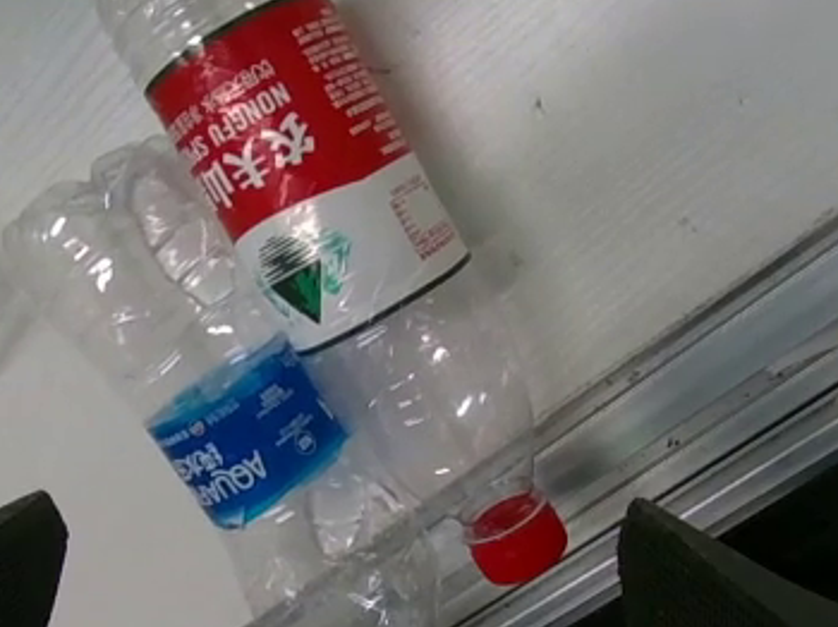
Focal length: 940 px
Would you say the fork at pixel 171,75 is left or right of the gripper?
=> Not in view
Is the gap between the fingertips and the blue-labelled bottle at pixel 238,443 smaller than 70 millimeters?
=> No
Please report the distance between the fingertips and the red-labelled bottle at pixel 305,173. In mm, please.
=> 138
